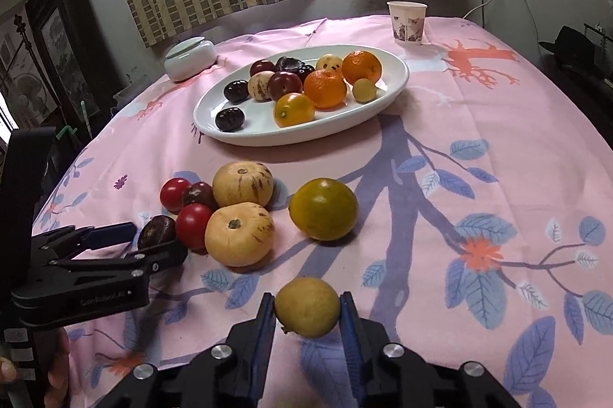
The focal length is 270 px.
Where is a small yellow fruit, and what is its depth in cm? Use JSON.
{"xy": [307, 306], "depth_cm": 10.7}
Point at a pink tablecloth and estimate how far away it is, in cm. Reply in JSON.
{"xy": [487, 165], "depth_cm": 17.9}
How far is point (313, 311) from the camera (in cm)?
10.6
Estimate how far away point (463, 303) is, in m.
0.12
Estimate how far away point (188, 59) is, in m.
0.49
